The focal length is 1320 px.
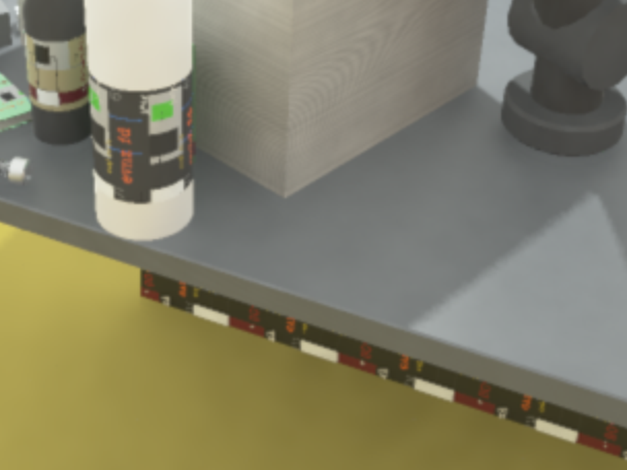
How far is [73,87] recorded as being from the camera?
1255mm

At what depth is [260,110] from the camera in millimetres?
1204

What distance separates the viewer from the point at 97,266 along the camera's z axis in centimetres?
239.0

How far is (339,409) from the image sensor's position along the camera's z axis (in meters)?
2.135

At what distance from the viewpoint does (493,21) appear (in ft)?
5.036

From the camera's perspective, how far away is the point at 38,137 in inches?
50.90

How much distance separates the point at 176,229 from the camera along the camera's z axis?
118.5cm

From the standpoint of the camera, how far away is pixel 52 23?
3.960 feet

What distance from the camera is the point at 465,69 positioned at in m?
1.384
